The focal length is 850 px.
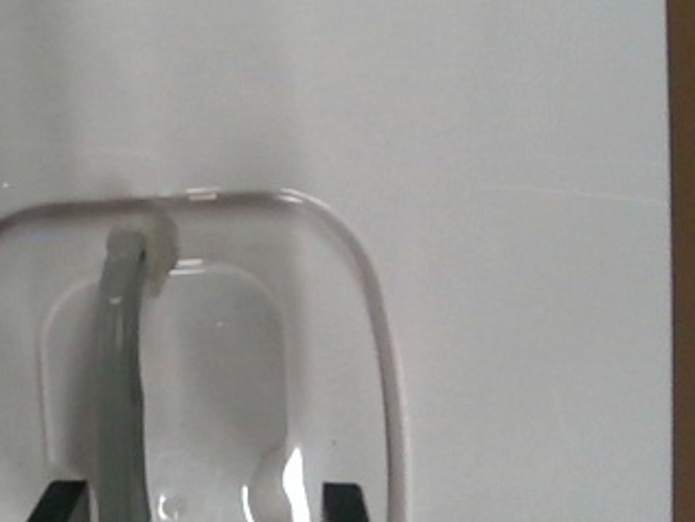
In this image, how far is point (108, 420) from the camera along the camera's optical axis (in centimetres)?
16.9

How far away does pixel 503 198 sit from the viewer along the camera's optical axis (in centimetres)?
18.8

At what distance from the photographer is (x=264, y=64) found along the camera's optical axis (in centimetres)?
16.9

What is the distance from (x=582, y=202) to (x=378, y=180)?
0.047m

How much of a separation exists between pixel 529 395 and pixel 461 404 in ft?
0.052

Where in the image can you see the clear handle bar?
(123,426)

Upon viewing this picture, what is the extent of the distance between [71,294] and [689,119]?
0.298 m

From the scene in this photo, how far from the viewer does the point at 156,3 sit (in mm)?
160

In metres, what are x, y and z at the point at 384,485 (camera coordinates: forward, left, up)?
(0.192, -0.008, -0.050)

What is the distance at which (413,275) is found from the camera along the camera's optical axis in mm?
186

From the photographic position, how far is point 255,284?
6.97 inches

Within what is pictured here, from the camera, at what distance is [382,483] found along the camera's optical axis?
7.56 inches

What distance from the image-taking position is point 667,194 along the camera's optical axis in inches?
7.84

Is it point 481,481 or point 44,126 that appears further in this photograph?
point 481,481

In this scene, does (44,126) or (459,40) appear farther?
(459,40)

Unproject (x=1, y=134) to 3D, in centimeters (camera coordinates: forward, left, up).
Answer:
(15.5, 6.6, 2.4)

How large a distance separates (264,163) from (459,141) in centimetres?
4.2
